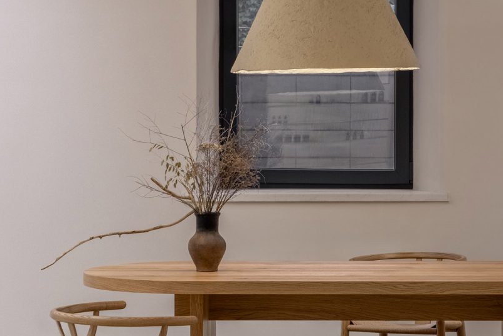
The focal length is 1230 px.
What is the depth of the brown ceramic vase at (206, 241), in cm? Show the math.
Endpoints: (205, 212), (208, 271)
Actual size ≈ 23.7 cm
Size in pixels = √((208 − 205)² + (271 − 212)²) = 59 px
Depth = focal length × actual size / size in pixels = 1230 × 23.7 / 59 = 494.1 cm
